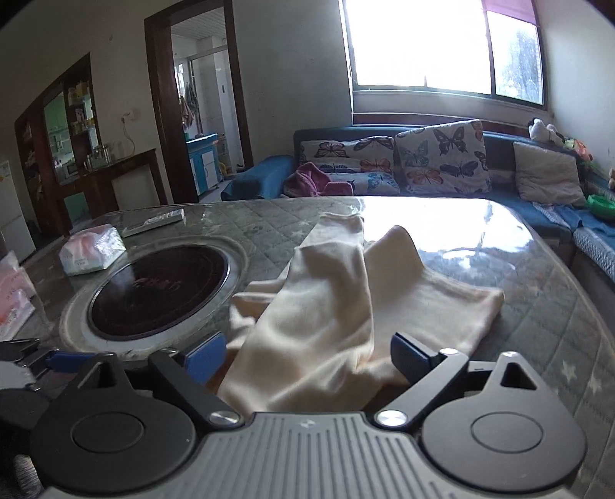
Need depth of the cream garment at (x=307, y=329) from the camera. In m, please. Tell me briefly. Answer: About 0.23 metres from the camera.
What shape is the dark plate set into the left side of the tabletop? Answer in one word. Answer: Round
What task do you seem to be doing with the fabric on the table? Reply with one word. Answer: Folding
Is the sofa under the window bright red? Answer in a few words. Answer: No, the sofa is blue.
